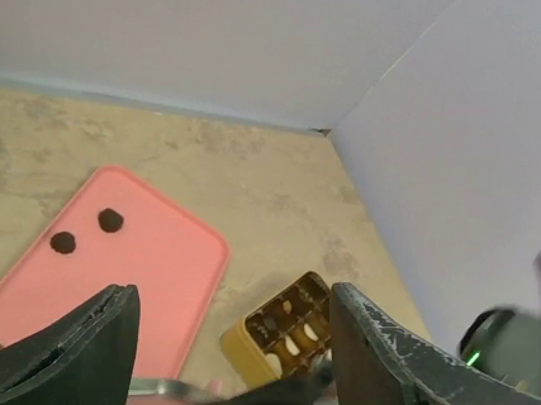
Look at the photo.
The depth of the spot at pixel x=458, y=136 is 0.97 metres.
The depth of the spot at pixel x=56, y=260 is 0.63 metres.
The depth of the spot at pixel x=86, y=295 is 0.63 metres.
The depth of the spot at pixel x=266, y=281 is 0.81 metres.
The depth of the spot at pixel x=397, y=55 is 1.06 metres.
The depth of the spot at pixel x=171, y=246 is 0.74 metres.
